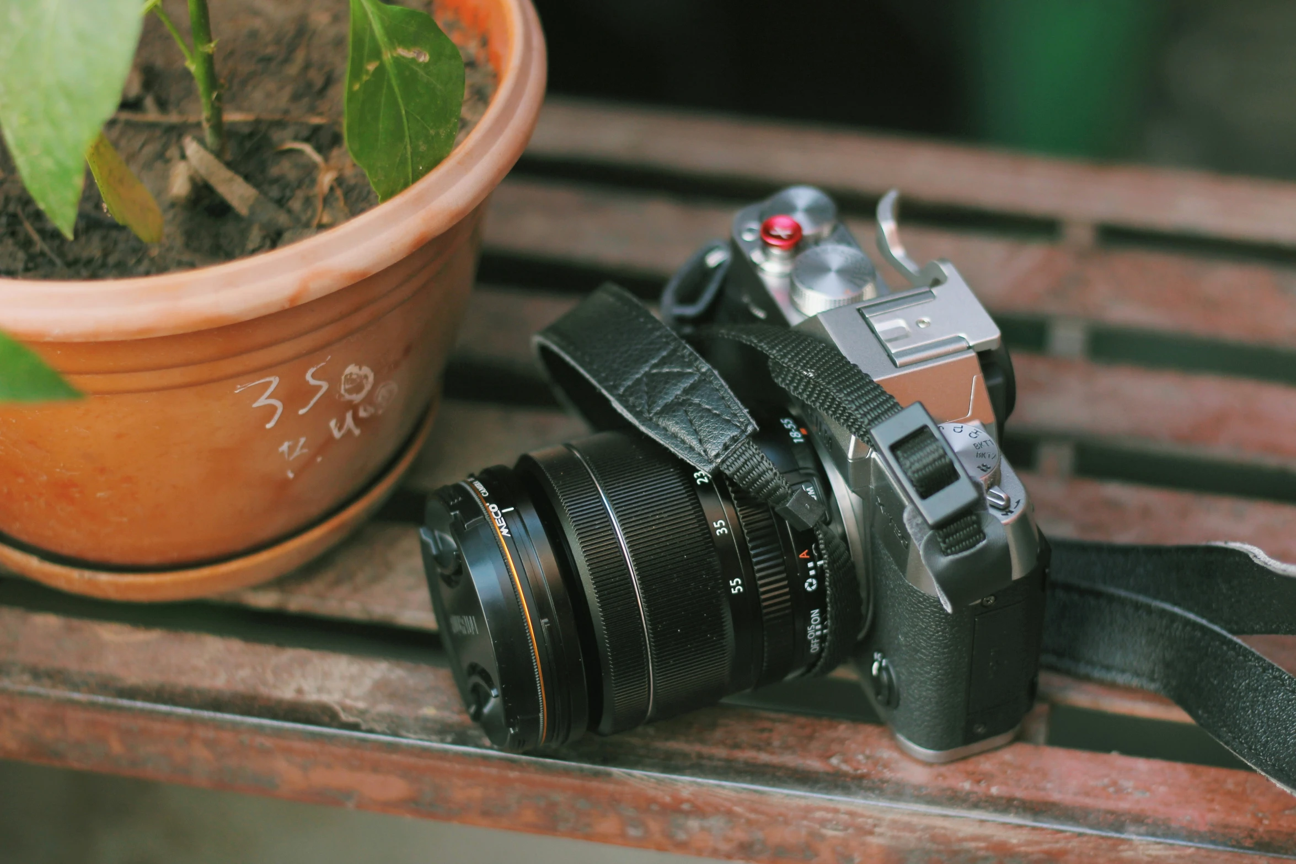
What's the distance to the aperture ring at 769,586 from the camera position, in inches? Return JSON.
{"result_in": 15.9}
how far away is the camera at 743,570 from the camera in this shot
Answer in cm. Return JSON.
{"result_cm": 40.3}
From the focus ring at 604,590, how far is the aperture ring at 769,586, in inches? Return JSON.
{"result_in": 1.5}
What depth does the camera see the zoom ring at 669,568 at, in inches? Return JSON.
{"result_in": 15.6}
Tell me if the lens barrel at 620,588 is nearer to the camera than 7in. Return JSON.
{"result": false}
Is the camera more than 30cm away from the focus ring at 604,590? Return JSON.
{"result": true}
